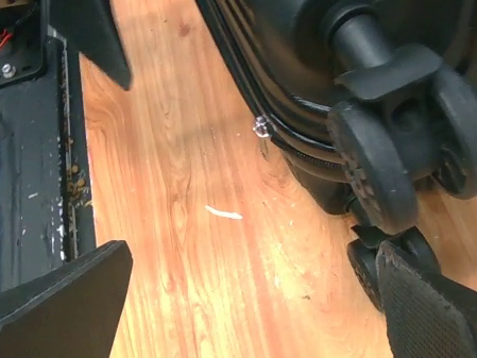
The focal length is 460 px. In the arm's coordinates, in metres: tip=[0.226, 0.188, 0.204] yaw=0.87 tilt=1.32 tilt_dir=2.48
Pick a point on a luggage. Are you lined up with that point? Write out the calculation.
Luggage: pixel (425, 54)
Where the gripper would land if it went straight down: (298, 338)
Error right in the picture ≈ 0.060 m
Error up in the picture ≈ 0.056 m
Picture right, in the arm's axes = (cos(yaw), sin(yaw)) = (cos(0.87), sin(0.87)) = (0.645, 0.764)
Picture up, in the arm's axes = (-sin(yaw), cos(yaw)) = (-0.764, 0.645)
Move = error right × picture right + error up × picture up = 0.060 × (0.645, 0.764) + 0.056 × (-0.764, 0.645) = (-0.004, 0.082) m
Target = tip + move = (0.226, 0.188) + (-0.004, 0.082) = (0.222, 0.270) m
Length of the move = √((-0.004)² + 0.082²) = 0.082 m
Lined up (within 0.02 m)? 0.082 ≥ 0.02, so no
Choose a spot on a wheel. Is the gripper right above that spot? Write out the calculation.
Wheel: pixel (362, 142)
Where the gripper would land if it went straight down: (298, 338)
Error right in the picture ≈ 0.038 m
Error up in the picture ≈ 0.029 m
Picture right, in the arm's axes = (cos(yaw), sin(yaw)) = (cos(0.87), sin(0.87)) = (0.645, 0.764)
Picture up, in the arm's axes = (-sin(yaw), cos(yaw)) = (-0.764, 0.645)
Move = error right × picture right + error up × picture up = 0.038 × (0.645, 0.764) + 0.029 × (-0.764, 0.645) = (0.002, 0.048) m
Target = tip + move = (0.226, 0.188) + (0.002, 0.048) = (0.228, 0.236) m
Length of the move = √(0.002² + 0.048²) = 0.048 m
Lined up (within 0.02 m)? 0.048 ≥ 0.02, so no
